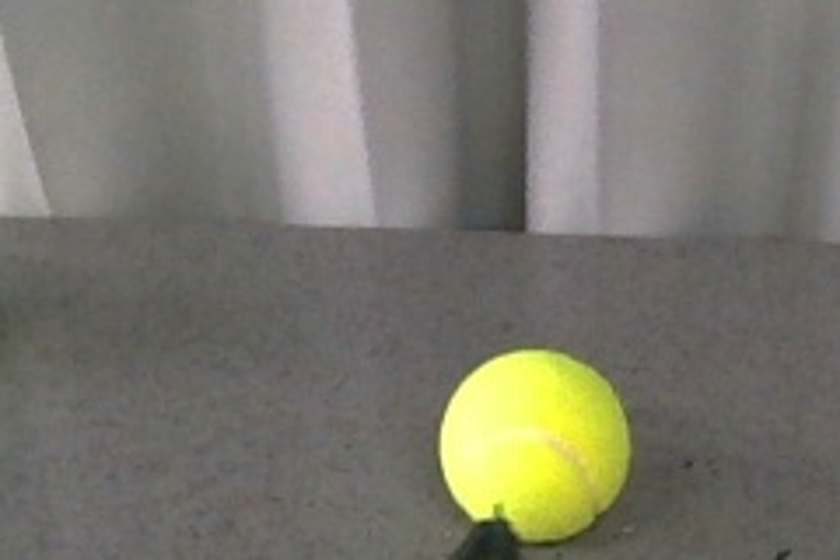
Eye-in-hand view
**Question:** The ball at pixel x=533, y=442 width?
Options: 7 cm | 2 cm | 4 cm | 11 cm
**Answer:** 7 cm

**Question:** Find the distance between the ball at pixel x=533, y=442 and the camera.
Options: 83 cm | 48 cm
**Answer:** 48 cm

